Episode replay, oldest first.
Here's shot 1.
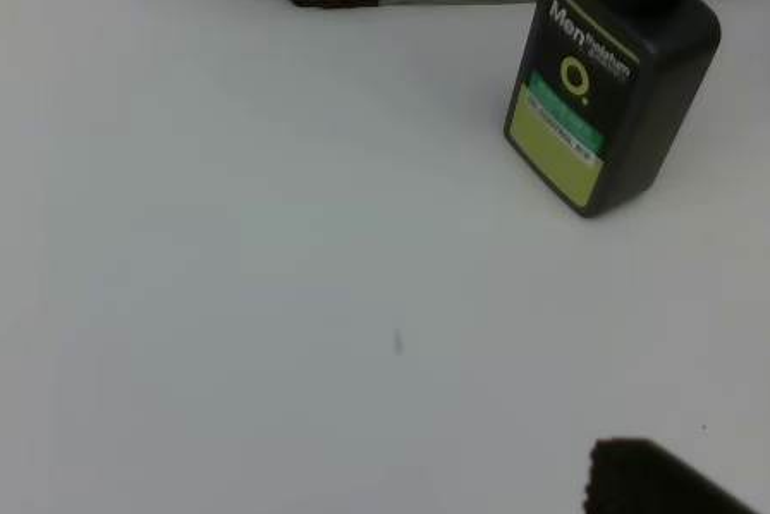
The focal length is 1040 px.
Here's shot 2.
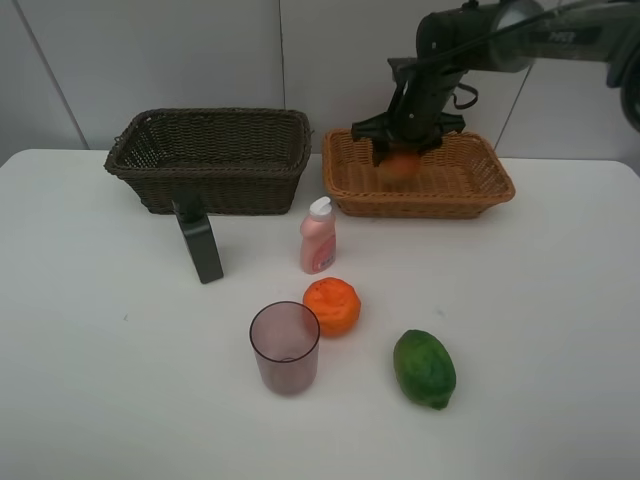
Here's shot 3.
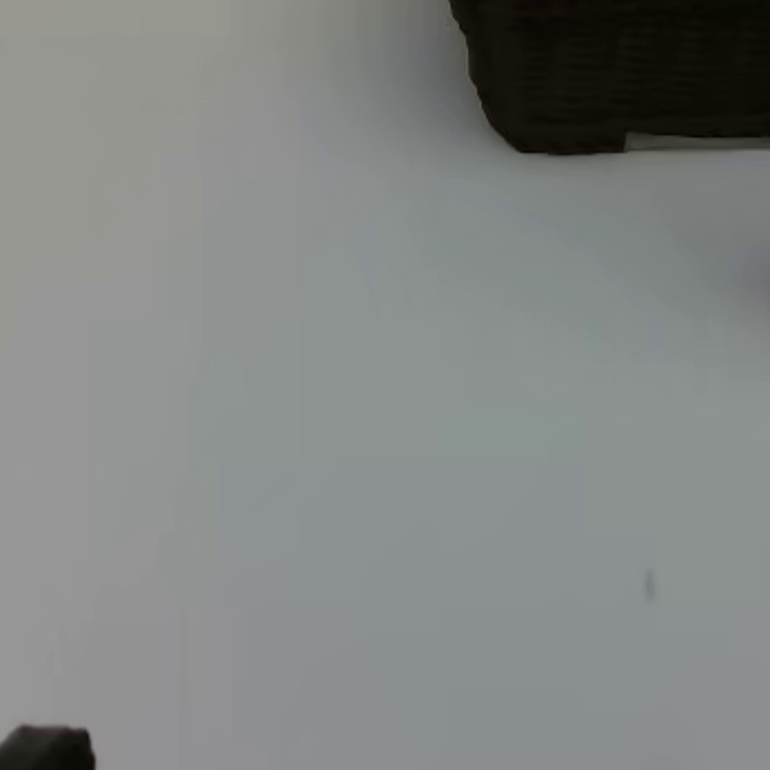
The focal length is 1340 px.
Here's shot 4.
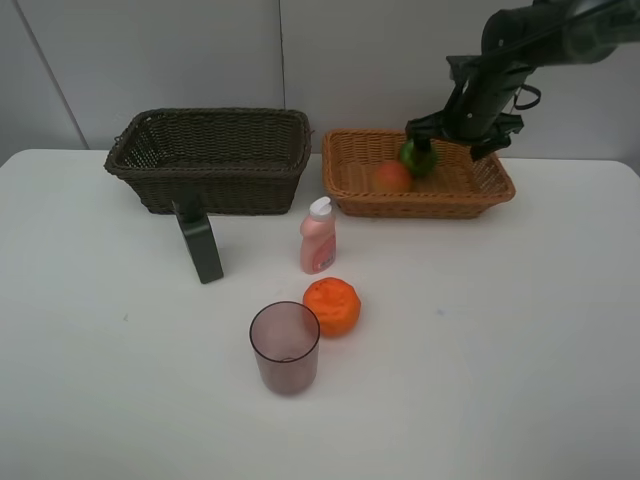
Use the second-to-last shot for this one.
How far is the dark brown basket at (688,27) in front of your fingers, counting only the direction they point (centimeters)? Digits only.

37.9

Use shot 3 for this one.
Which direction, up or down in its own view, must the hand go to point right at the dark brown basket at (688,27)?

up

